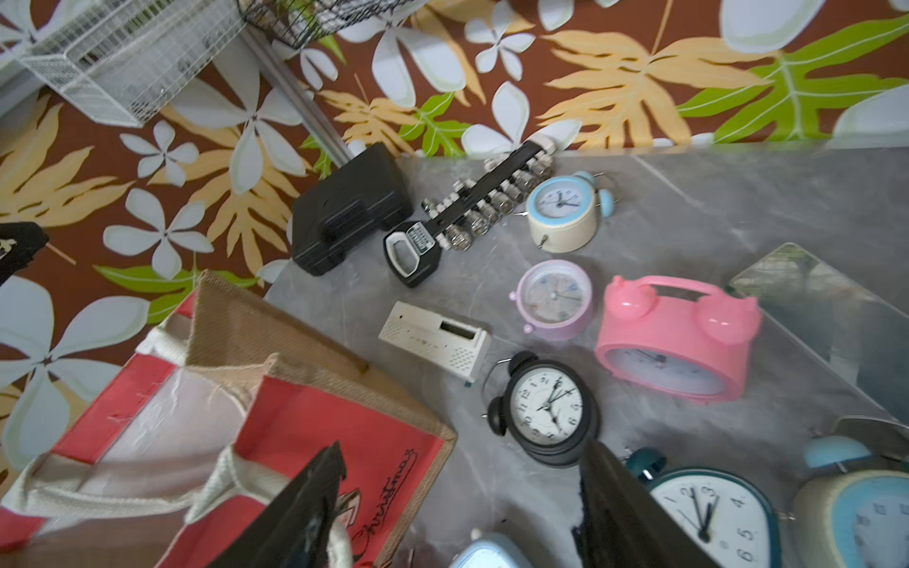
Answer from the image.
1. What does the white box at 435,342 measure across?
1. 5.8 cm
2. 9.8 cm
1
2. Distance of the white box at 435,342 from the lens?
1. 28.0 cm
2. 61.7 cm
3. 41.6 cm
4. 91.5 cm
3
